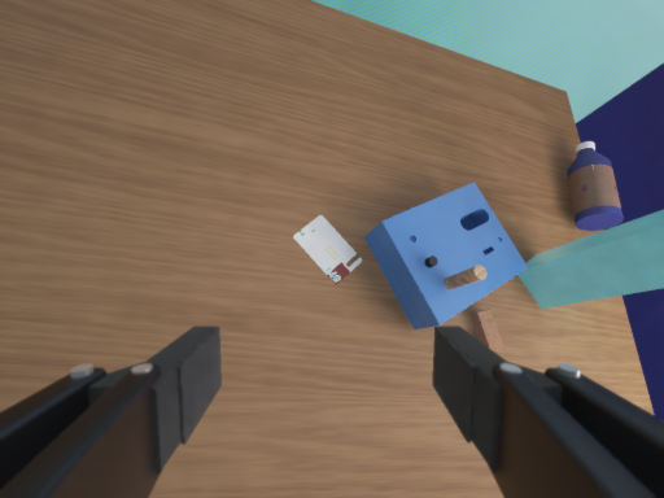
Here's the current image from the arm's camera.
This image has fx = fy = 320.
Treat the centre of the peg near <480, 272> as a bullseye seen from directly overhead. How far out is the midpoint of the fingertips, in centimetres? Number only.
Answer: 23.5
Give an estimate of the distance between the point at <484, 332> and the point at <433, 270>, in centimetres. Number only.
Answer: 12.8
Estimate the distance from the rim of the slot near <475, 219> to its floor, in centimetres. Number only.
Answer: 3.2
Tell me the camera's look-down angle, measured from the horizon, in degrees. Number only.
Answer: 64
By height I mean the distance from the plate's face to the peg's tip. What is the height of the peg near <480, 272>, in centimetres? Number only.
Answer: 5.5
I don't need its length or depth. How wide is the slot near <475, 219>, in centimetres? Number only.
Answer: 2.1
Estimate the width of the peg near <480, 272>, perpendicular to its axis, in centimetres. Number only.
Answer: 1.6
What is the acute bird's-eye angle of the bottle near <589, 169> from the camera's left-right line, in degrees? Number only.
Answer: 81
